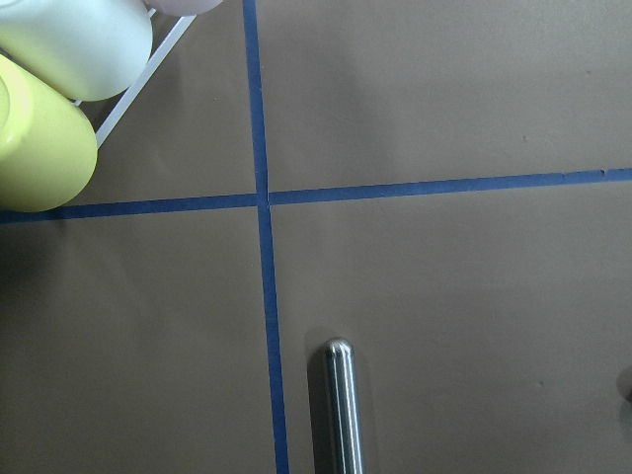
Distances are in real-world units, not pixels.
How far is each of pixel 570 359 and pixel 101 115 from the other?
0.41 m

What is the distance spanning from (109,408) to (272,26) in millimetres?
317

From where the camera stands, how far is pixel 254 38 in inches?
13.74

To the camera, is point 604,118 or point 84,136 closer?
point 84,136

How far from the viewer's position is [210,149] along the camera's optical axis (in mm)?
350

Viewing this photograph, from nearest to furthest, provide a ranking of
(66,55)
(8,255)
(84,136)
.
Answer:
(66,55), (84,136), (8,255)

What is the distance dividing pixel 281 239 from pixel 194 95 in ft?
0.42

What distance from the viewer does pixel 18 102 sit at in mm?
199

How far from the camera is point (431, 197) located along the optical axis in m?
0.35

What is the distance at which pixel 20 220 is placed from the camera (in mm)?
349

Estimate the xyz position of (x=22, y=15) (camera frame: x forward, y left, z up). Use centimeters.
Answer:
(19.7, 12.7, 9.7)

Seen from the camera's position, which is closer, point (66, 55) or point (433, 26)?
point (66, 55)

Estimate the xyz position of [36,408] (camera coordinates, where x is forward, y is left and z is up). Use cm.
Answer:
(35.0, 21.5, -12.9)

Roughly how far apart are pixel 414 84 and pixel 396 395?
240 mm

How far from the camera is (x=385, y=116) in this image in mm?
352

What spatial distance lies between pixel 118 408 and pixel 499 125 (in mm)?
364

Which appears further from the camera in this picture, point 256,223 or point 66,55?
point 256,223

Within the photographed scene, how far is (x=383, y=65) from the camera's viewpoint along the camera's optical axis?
35.1cm

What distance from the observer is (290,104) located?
1.150ft

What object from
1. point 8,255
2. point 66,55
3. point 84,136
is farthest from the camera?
point 8,255

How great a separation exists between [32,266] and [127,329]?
0.09 meters

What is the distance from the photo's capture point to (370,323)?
35.4 centimetres

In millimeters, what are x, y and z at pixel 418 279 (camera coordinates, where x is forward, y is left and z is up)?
(354, -78, -31)
